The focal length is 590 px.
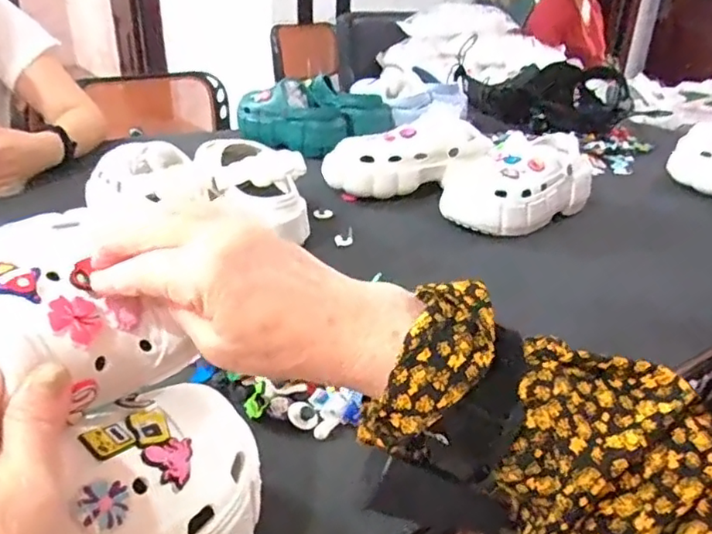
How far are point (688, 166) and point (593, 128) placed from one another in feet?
1.131

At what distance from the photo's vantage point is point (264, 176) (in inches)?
28.87

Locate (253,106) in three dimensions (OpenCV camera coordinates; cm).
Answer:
(-20.1, -31.5, 117.1)

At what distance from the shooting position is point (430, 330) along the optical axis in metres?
0.264

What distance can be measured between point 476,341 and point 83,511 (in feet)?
0.650

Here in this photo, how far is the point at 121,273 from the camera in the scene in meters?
0.281

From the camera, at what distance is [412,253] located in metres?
0.793

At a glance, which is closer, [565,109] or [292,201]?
[292,201]

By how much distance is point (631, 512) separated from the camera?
9.98 inches

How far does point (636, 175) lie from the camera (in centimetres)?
110.5

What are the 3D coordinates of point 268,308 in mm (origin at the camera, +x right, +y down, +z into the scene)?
(-38, 18, 257)

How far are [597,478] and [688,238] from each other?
2.815ft

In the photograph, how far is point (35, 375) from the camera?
256 mm

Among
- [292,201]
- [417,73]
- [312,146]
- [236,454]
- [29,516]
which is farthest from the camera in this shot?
[417,73]

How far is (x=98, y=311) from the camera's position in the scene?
30.3 centimetres

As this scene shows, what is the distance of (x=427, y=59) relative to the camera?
2.319 metres

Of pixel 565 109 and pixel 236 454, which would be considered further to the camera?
pixel 565 109

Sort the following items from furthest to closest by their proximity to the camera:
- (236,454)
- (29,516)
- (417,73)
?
(417,73)
(236,454)
(29,516)

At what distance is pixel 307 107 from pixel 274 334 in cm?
95.2

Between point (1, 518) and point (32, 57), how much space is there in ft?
3.737

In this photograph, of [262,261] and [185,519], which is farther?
[185,519]

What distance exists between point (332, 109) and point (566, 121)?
1.929 ft

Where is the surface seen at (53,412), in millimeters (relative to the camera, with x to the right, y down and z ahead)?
(-129, 62, 255)
